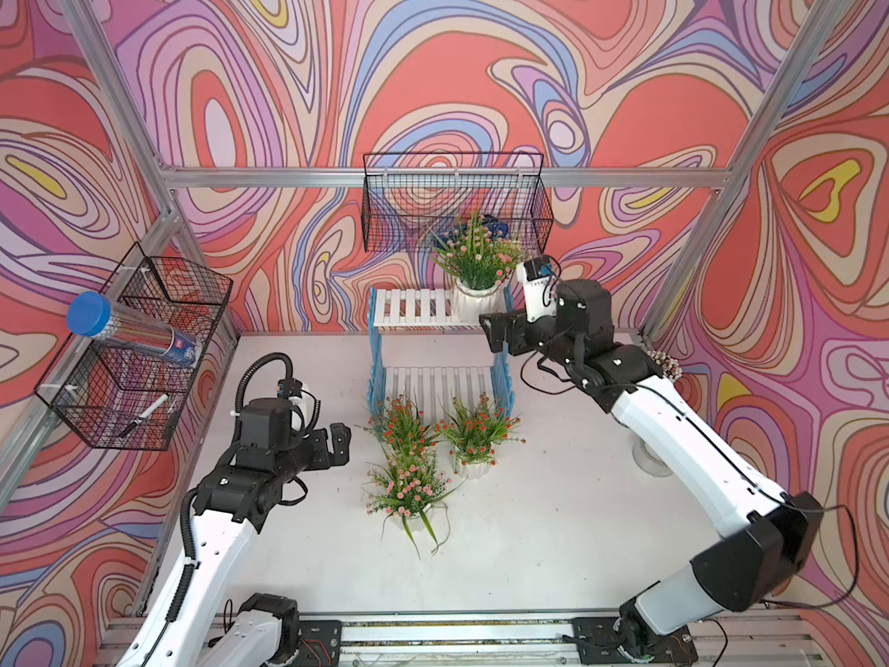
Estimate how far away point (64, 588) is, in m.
0.684
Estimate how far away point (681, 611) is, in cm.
56.9
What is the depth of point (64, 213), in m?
0.681
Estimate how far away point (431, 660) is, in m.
0.735
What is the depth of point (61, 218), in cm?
67.7
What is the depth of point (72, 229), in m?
0.696
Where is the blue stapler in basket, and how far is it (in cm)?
(496, 227), 87.2 cm
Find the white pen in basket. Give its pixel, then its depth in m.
(163, 398), 0.763 m
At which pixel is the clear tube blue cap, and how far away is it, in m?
(91, 314), 0.638 m
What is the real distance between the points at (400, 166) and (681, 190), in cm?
61.8
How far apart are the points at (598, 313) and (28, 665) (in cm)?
90.1
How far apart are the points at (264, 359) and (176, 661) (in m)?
0.324
